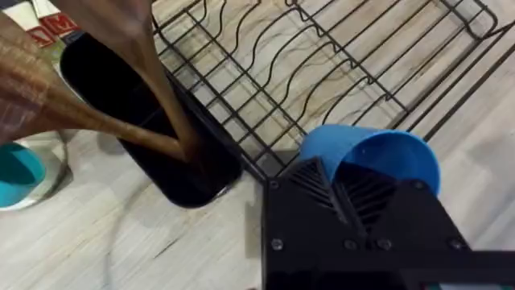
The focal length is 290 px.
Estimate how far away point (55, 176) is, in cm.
29.8
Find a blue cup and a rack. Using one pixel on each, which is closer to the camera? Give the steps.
Blue cup: pixel (389, 151), depth ≈ 18.5 cm
Rack: pixel (292, 65), depth ≈ 35.8 cm
Depths: 18.5 < 35.8
Closer: blue cup
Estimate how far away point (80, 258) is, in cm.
29.6
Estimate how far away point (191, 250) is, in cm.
30.6
